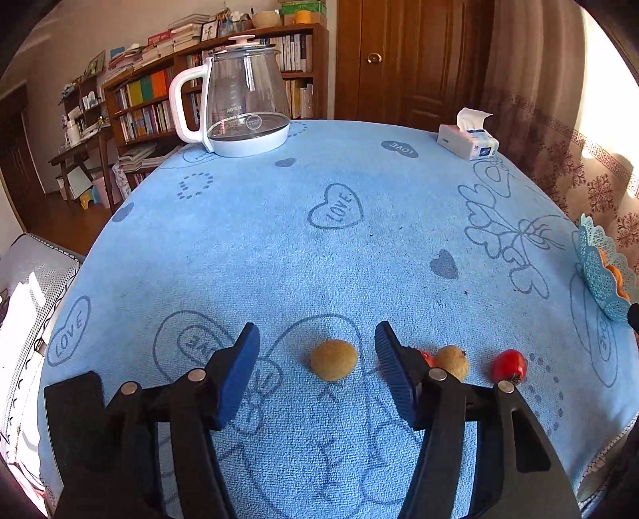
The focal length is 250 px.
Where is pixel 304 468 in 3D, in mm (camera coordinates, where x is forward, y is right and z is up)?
(100, -7, -112)

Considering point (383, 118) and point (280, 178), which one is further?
point (383, 118)

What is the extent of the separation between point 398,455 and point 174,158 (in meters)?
0.484

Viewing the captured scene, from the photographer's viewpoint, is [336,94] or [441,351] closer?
[441,351]

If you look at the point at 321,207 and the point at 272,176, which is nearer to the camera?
the point at 321,207

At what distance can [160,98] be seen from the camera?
1.076 m

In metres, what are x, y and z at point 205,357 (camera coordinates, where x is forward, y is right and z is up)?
(0.145, -0.075, -0.063)

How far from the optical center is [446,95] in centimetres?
97.8

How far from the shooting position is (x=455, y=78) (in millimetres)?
888

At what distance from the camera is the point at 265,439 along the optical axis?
0.111m

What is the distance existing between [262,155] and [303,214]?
0.548ft

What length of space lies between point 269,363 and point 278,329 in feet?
0.087

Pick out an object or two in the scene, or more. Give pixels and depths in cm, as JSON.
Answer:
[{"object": "blue towel tablecloth", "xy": [320, 248], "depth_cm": 21.8}, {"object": "small brown fuzzy kiwi-like fruit", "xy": [334, 359], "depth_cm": 13.2}, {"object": "red tomato-like fruit", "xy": [509, 366], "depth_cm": 11.9}]

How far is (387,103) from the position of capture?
3.664ft

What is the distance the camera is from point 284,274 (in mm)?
197

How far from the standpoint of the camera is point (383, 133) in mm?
449

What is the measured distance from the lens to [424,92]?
1010mm

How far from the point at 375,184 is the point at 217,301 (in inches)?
9.15
